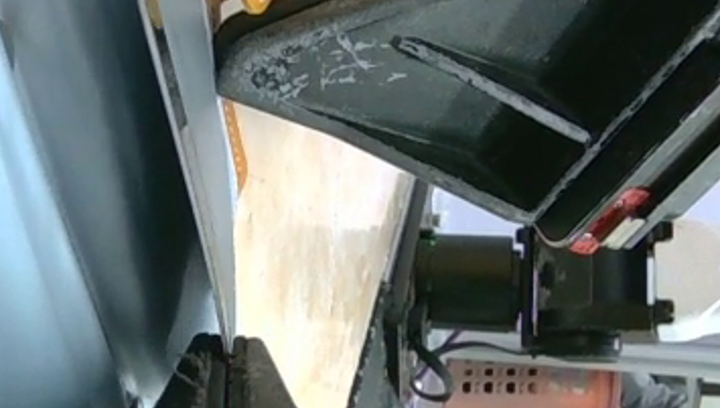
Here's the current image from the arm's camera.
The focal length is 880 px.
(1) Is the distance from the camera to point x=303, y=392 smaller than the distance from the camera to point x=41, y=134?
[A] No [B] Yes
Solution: A
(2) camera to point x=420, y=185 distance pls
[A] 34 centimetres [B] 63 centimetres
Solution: B
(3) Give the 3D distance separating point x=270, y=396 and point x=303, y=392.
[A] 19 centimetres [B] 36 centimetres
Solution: A
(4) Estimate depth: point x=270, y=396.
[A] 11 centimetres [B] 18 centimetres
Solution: A
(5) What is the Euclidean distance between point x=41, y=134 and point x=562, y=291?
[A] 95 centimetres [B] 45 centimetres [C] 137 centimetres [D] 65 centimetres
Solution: B
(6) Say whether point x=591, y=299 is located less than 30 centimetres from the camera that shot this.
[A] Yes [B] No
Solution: B
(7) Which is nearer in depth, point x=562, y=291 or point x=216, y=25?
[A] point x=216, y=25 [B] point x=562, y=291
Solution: A
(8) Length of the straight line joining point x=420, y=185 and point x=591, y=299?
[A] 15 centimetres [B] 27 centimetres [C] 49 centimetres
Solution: A
